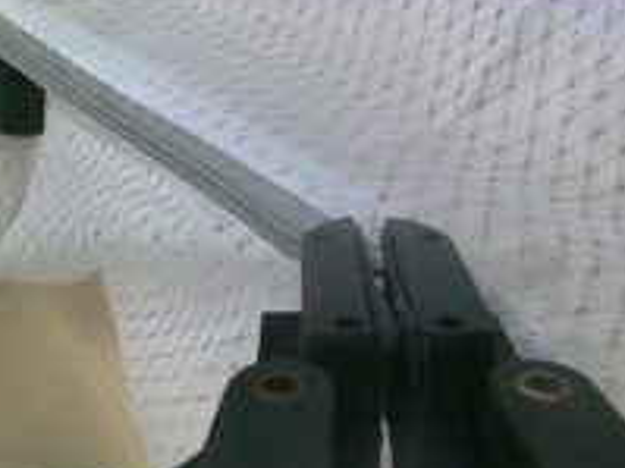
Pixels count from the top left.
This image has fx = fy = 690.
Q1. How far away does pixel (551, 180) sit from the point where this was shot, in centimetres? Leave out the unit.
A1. 15.2

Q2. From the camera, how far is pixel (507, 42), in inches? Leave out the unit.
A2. 6.6

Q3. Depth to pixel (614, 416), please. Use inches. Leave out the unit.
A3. 2.5

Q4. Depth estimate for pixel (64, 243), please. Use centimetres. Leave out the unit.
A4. 19.0

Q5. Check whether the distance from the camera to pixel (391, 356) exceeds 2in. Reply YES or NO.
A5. YES

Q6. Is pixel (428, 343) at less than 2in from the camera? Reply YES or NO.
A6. NO

